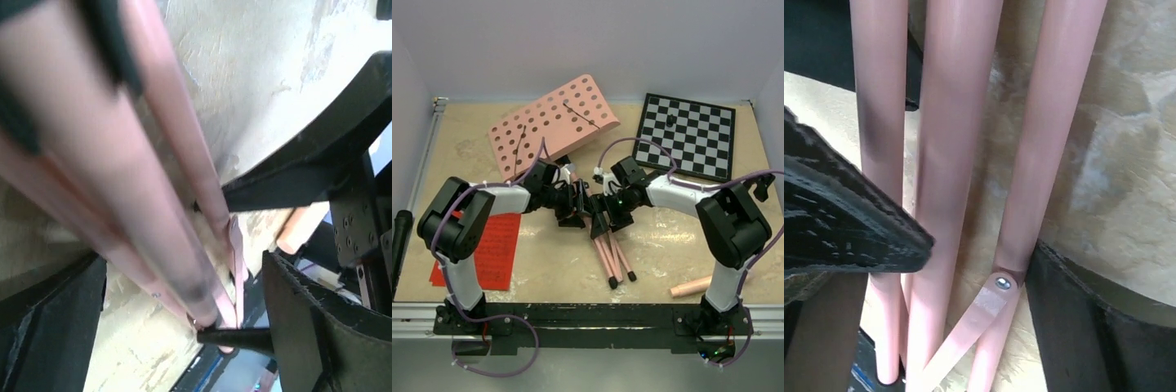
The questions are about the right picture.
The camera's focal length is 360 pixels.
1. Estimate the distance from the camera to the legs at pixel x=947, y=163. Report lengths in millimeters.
108 mm.
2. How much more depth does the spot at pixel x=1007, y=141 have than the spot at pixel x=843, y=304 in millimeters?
32 mm.
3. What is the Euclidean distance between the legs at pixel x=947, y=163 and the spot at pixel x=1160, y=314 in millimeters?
67 mm.
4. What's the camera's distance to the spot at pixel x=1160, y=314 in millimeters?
73 mm.
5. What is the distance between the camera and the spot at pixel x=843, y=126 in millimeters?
177 mm.
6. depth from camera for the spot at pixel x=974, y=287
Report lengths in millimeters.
185 mm.
